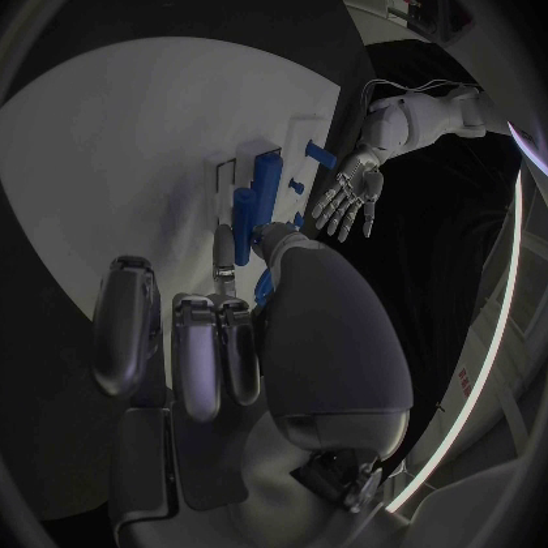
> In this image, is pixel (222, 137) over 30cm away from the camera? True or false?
false
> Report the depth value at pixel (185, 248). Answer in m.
0.137m
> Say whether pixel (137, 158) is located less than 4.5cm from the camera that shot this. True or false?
false
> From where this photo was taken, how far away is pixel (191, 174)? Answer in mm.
106mm
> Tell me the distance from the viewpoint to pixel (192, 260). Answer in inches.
5.9in
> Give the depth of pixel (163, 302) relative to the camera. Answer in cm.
13.9cm
